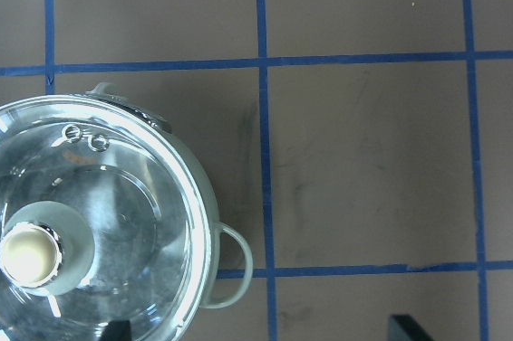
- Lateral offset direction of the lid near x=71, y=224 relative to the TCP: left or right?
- Left
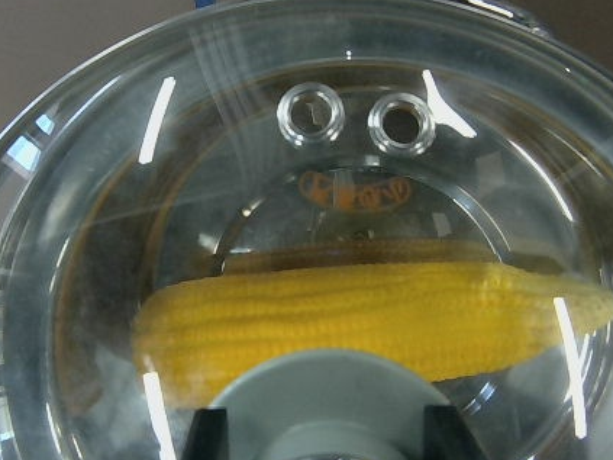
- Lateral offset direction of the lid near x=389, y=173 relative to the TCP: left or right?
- Right
